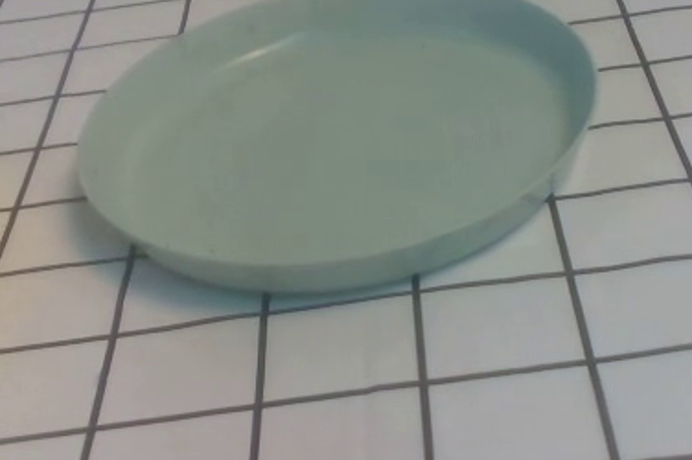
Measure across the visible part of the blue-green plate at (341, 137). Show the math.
Real size ≈ 18.3 cm
Edge pixels: (80, 178), (593, 99)
Apparent size = sqrt((593 - 80)^2 + (178 - 99)^2) = 519 px
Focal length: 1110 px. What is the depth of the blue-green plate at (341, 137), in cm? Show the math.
Distance from the camera = focal length * real size / apparent size = 1110 * 18.3 / 519 = 39.1 cm
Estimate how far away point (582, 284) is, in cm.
34.8
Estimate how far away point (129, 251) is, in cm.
38.9
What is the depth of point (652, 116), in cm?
41.3
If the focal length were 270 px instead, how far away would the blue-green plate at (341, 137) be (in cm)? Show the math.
Distance from the camera = focal length * real size / apparent size = 270 * 18.3 / 519 = 9.5 cm
